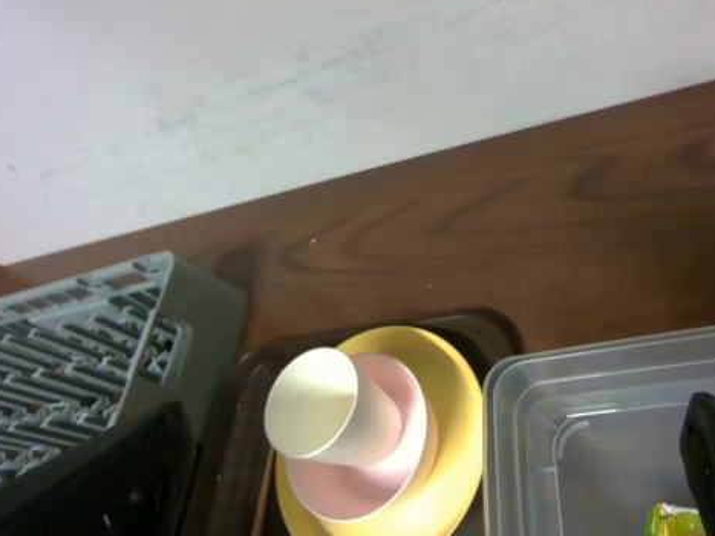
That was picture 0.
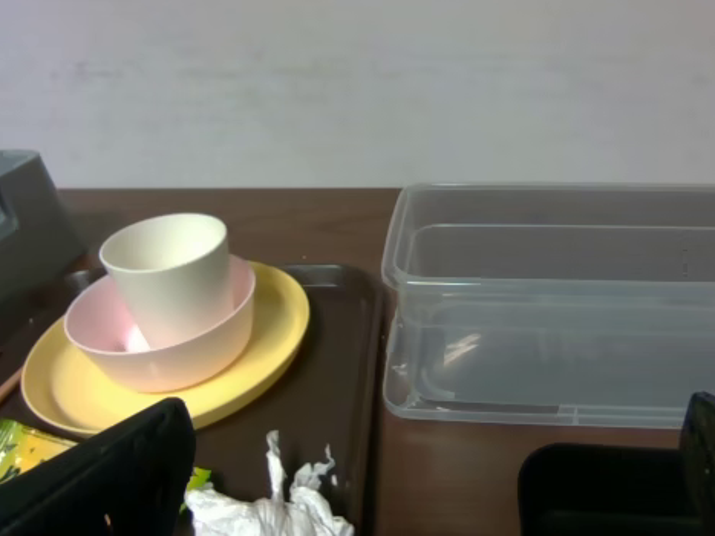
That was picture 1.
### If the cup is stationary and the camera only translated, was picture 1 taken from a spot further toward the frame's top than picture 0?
no

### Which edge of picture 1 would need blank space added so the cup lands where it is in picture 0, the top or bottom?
top

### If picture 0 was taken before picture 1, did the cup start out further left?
no

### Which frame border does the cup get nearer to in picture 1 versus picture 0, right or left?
left

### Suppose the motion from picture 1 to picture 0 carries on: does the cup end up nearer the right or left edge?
right

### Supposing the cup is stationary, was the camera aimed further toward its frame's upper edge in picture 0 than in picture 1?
yes

